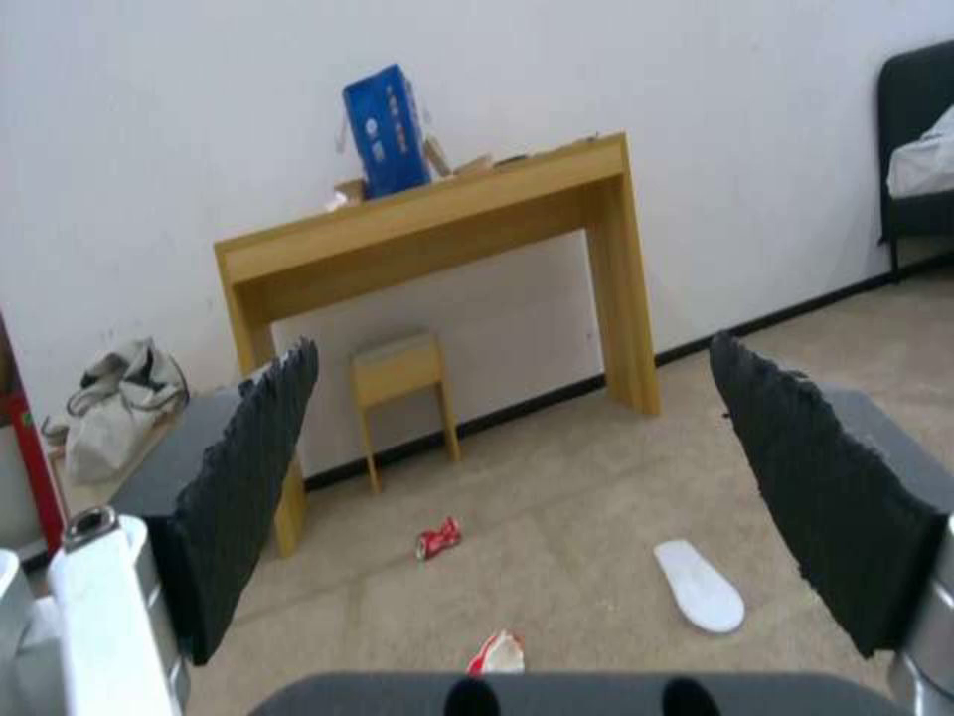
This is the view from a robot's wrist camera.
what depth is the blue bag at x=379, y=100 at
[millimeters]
1595 mm
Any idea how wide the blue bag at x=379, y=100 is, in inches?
8.5 in
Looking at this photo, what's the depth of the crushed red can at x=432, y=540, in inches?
53.2 in
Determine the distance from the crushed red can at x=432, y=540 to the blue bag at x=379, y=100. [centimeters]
106.9 cm
